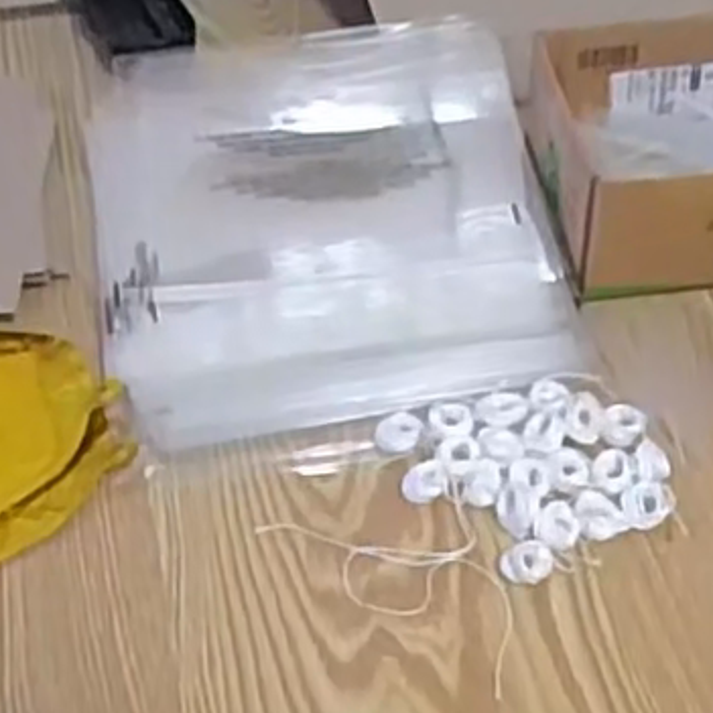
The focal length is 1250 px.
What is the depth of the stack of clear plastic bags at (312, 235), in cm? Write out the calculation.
Opposite edges: (98, 271), (542, 199)
Physical size: about 22.4 cm
Apparent size = sqrt((542 - 98)^2 + (271 - 199)^2) = 450 px
Depth = focal length * physical size / apparent size = 1250 * 22.4 / 450 = 62.2 cm
